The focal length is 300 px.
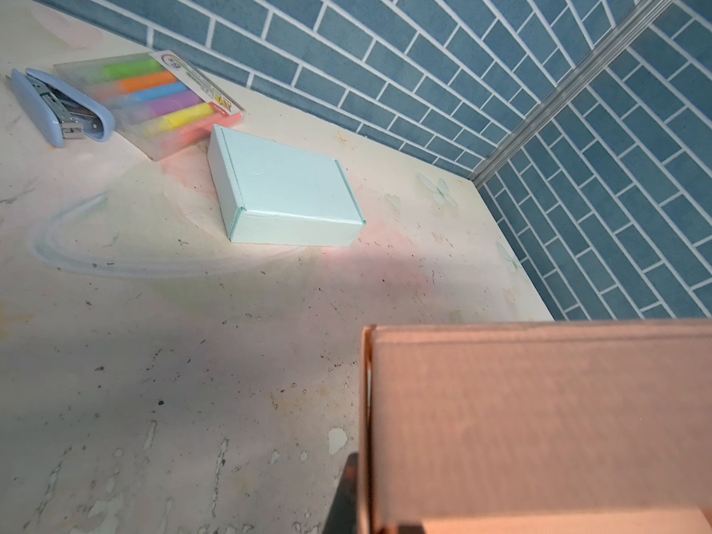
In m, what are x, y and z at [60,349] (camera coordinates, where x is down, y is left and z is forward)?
(0.049, 0.186, 0.195)

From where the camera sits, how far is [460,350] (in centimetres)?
6.6

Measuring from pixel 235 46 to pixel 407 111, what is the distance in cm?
33.3

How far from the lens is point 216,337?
0.247 m

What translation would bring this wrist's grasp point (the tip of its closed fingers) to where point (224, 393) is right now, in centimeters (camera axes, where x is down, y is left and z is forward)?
(3.2, 10.3, 13.8)

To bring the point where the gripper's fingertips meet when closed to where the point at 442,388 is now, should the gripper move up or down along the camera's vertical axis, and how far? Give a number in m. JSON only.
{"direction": "up", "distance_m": 0.035}

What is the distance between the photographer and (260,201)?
29.7 centimetres

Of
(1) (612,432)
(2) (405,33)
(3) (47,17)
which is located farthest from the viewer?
(2) (405,33)

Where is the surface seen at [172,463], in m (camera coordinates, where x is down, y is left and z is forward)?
(0.118, 0.117, 0.190)

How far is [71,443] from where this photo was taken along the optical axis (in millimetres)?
173

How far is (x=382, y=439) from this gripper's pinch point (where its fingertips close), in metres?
0.047

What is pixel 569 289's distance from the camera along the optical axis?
70.2 cm

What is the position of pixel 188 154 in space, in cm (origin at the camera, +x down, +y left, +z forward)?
(-11.0, 17.7, 33.7)

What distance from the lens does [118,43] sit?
0.371 metres

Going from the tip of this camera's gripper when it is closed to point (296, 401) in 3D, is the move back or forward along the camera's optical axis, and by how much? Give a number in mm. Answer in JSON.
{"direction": "forward", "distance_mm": 162}

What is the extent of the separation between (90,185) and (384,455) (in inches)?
12.68

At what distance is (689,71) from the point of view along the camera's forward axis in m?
0.568

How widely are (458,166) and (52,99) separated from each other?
2.621 ft

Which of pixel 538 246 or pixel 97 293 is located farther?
pixel 538 246

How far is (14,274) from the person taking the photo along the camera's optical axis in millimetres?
204

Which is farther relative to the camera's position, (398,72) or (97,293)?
(398,72)

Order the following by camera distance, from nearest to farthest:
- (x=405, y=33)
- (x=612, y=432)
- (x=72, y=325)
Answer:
(x=612, y=432) → (x=72, y=325) → (x=405, y=33)

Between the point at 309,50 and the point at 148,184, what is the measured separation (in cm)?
33.3

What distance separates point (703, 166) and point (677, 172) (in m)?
0.034

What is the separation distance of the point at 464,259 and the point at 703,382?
0.526 meters

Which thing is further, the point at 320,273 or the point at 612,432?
the point at 320,273

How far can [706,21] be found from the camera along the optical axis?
0.557 metres
